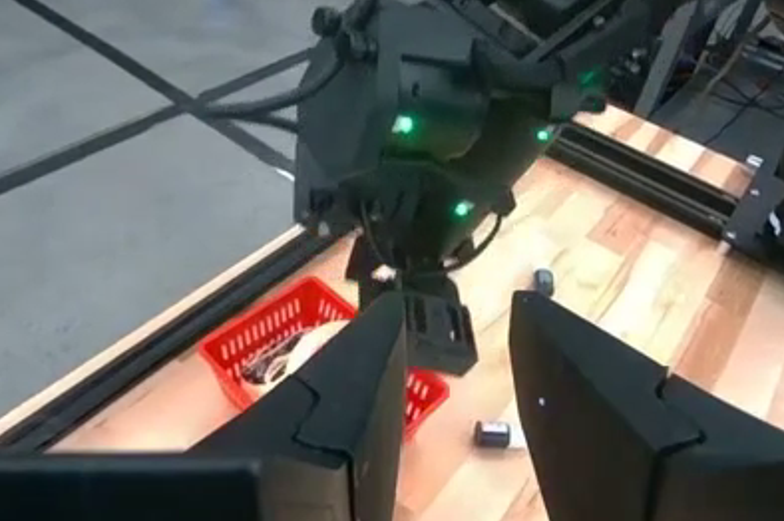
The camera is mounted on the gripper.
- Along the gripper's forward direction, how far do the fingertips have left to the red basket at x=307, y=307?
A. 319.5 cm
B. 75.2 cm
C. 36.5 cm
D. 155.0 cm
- C
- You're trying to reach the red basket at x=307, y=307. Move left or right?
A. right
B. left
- B
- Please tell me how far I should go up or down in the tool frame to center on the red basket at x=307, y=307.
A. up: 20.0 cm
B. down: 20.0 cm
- B
